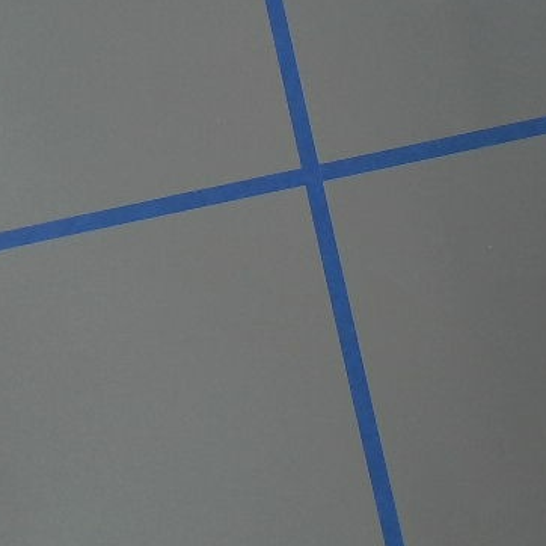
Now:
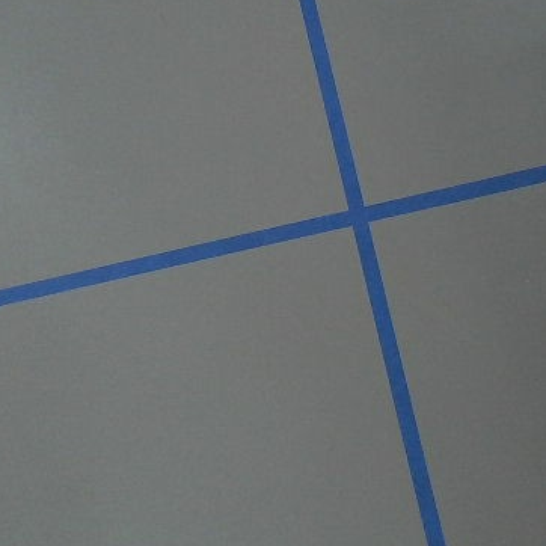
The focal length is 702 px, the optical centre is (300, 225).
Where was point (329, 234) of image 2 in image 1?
[280, 194]
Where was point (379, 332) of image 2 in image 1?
[332, 300]
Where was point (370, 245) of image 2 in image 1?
[324, 206]
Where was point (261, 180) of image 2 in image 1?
[206, 133]
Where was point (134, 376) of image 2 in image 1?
[63, 347]
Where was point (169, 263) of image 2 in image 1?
[103, 223]
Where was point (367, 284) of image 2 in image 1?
[320, 248]
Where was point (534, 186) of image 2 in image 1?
[500, 145]
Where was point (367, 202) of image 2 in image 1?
[321, 160]
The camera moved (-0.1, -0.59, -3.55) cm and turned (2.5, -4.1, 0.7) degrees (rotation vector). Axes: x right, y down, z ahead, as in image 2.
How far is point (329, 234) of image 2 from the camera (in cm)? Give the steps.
Match in image 1: (280, 194)
Lens distortion: small
With the camera's turn undone = (280, 194) rotated by (-2.5, 4.1, -0.7) degrees = (330, 225)
Parallax in y = 225 - 234 = -9 px, too small to triangulate
Depth by eye ~ 43.4 cm
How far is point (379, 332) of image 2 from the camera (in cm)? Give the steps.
Match in image 1: (332, 300)
Lens distortion: small
With the camera's turn undone = (332, 300) rotated by (-2.5, 4.1, -0.7) degrees = (384, 331)
Parallax in x = 384 - 379 = 5 px, too small to triangulate
Depth by eye ~ 42.5 cm
